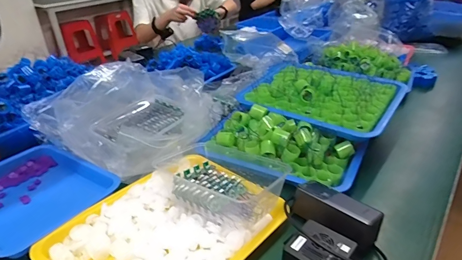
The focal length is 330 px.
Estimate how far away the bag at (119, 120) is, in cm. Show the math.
Edge pixels: (58, 147), (198, 70)
Actual span ≈ 36.7 cm
Span in pixels = √((198 − 58)² + (147 − 70)²) = 160 px
Distance = focal length × actual span / span in pixels = 330 × 36.7 / 160 = 75.7 cm
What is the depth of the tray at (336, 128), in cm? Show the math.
Edge pixels: (241, 89), (391, 117)
Actual span ≈ 35.9 cm
Span in pixels = √((391 − 241)² + (117 − 89)²) = 153 px
Distance = focal length × actual span / span in pixels = 330 × 35.9 / 153 = 77.4 cm
